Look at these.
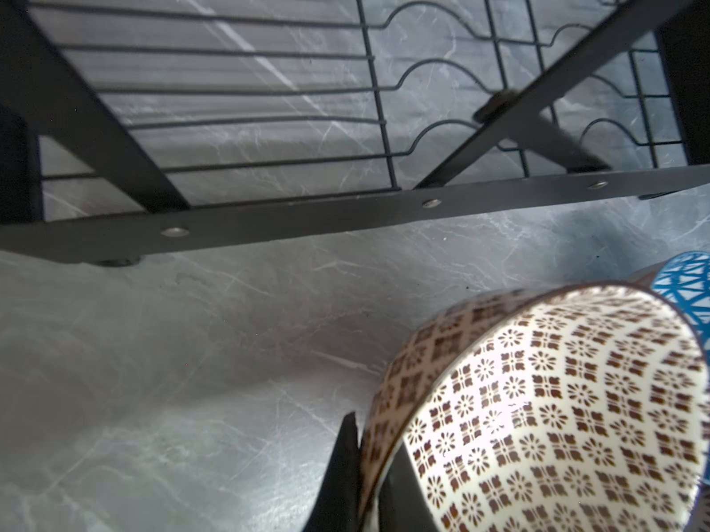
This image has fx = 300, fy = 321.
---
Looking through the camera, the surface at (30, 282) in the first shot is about 0.138 m away.
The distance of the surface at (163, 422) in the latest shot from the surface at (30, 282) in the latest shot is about 0.081 m.
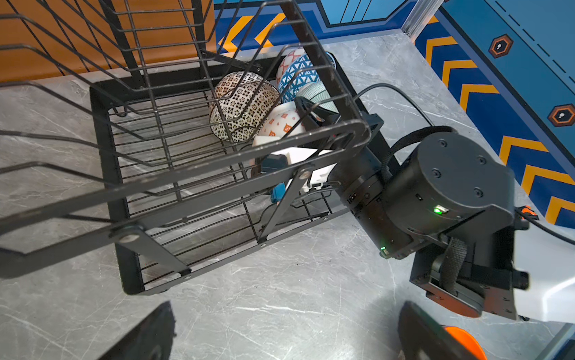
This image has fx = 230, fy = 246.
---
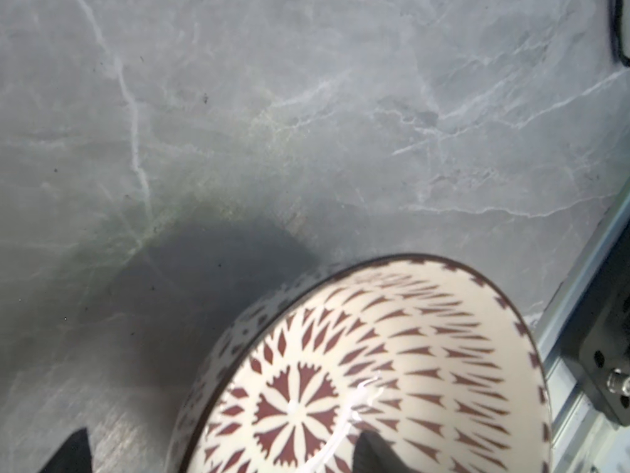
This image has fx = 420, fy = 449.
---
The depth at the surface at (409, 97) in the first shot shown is 0.184 m.
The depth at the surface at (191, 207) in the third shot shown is 0.135 m.
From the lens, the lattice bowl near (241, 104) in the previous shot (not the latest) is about 0.336 m away.
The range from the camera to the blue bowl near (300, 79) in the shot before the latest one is 0.381 m.
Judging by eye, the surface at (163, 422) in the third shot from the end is 0.144 m from the camera.
